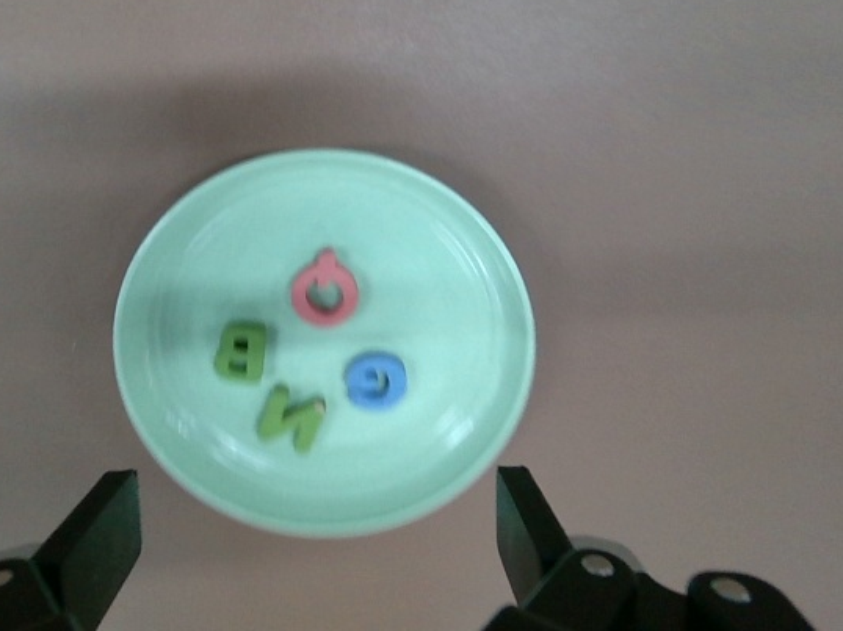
camera depth of the pale green plate at <456, 279> (inches): 11.6
the pale green plate at <456, 279> measured width (inches): 7.8
